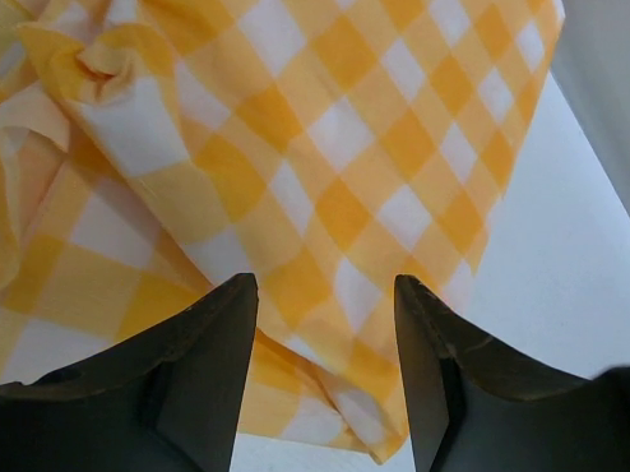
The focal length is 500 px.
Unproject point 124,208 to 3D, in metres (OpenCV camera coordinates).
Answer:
(-0.065, -0.009, 0.175)

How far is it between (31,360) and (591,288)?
38.4 centimetres

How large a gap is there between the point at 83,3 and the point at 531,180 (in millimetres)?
289

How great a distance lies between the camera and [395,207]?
230 millimetres

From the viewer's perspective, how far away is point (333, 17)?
0.209m

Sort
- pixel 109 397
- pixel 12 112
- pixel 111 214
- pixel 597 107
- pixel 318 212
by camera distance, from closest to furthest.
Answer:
1. pixel 109 397
2. pixel 12 112
3. pixel 111 214
4. pixel 318 212
5. pixel 597 107

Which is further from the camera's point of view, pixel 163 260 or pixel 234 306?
pixel 163 260

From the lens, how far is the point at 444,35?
25.1 centimetres

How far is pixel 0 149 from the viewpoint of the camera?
146mm

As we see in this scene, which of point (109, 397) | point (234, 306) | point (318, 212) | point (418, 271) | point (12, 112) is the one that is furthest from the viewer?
point (418, 271)

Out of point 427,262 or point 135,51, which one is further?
point 427,262

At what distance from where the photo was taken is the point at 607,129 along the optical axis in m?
0.396

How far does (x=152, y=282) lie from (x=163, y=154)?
1.87 inches

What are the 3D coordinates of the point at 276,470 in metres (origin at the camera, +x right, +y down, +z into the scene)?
(-0.017, 0.102, 0.220)

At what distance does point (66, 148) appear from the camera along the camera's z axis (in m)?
0.159

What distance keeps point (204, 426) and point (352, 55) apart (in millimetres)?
169

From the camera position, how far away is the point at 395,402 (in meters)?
0.219

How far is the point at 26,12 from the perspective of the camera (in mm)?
168

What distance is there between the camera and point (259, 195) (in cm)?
18.3

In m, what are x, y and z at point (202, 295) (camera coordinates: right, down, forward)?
(-0.042, 0.022, 0.190)

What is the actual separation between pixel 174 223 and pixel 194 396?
3.53 inches

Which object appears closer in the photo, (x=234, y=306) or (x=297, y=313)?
(x=234, y=306)
